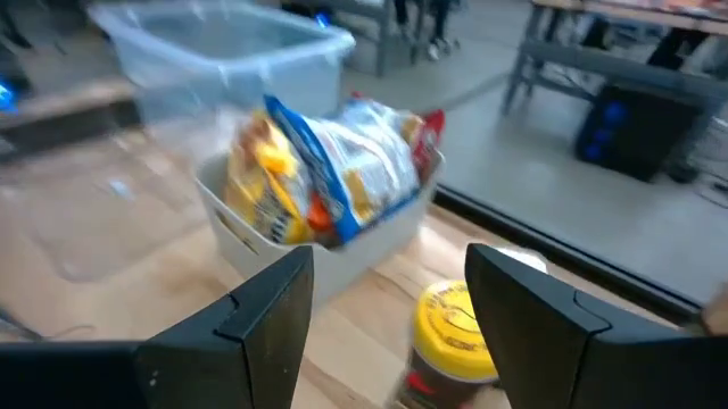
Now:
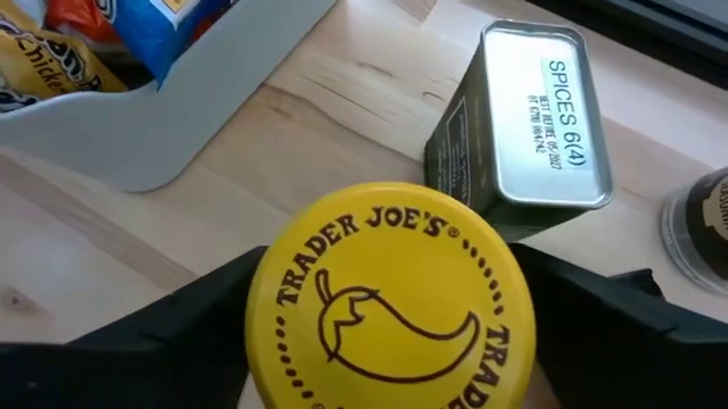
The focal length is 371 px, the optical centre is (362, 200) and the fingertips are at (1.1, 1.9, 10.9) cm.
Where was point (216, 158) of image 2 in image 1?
[340, 304]
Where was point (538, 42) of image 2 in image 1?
[524, 256]
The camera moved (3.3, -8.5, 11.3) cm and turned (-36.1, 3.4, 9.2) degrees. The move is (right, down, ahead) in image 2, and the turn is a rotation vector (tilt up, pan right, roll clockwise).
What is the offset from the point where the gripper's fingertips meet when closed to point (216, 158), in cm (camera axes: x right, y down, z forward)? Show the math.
In image 1: (340, 304)
Lens distortion: small
Corrected for the turn = (340, 304) rotated by (36.1, -3.4, -9.2) degrees = (314, 67)
Disparity in x = 314 - 216 = 98 px
Pixels from centre = 314 - 362 = -48 px
Depth = (focal length * move right - pixels from centre * move ahead) / disparity = (371 * 3.3 - (-48) * 11.3) / 98 = (1224.3 - (-542.4)) / 98 = 1766.7 / 98 = 18.0 cm
Right of the camera = (x - centre x) * depth / focal length = (216 - 362) * 18.0 / 371 = -7.1 cm
Down from the camera = (y - centre y) * depth / focal length = (158 - 200) * 18.0 / 371 = -2.0 cm
Offset = (right, down, depth) - fingertips = (-7.1, -2.0, 18.0) - (1.1, 1.9, 10.9) = (-8.2, -3.9, 7.1) cm
Between the fingers? no
